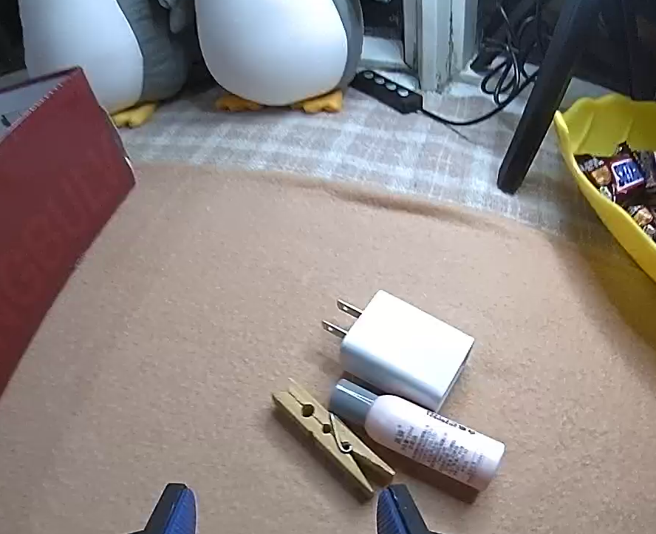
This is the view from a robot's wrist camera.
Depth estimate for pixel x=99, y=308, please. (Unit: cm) 24.0 centimeters
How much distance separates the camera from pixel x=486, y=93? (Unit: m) 0.356 meters
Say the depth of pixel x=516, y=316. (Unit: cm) 21.5 centimeters
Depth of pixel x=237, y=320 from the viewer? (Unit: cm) 22.5 centimeters
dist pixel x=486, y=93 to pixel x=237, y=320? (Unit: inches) 11.3 inches
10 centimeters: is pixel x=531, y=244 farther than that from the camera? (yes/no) yes
